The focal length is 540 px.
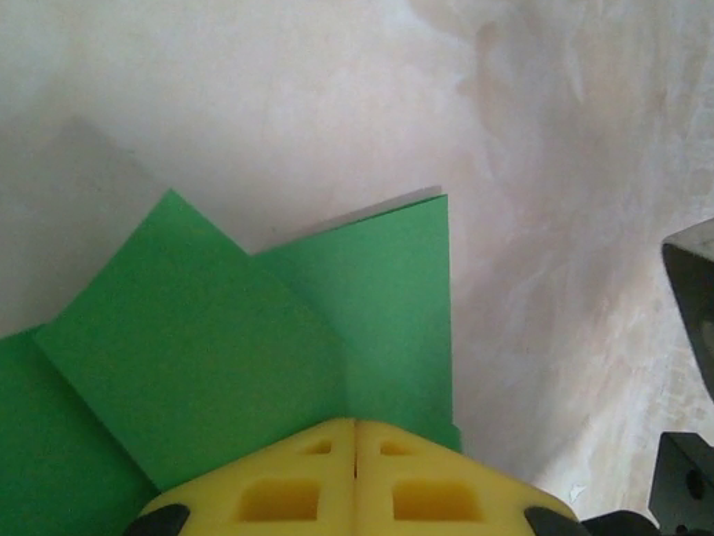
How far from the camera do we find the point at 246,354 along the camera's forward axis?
0.251 ft

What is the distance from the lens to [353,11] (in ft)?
0.274

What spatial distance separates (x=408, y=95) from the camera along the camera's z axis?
0.317ft

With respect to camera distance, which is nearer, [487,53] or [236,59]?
[236,59]

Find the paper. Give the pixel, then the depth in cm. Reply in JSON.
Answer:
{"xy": [210, 345], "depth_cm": 7.2}

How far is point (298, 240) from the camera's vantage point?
0.082m

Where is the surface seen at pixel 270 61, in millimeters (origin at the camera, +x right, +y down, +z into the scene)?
(-12, -29, 74)

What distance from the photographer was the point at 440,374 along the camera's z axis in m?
0.117

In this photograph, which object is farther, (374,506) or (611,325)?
(611,325)

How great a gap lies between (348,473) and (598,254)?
14.0 cm

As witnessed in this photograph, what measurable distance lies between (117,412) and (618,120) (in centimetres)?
17.3

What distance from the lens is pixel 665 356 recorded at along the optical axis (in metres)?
0.278

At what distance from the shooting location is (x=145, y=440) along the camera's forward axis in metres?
0.067

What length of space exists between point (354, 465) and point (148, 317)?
0.034m

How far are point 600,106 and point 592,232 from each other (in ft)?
0.128

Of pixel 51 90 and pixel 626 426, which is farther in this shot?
pixel 626 426

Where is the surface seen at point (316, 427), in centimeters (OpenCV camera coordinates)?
(-0.6, 2.5, 8.7)

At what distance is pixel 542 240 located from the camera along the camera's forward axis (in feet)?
0.485
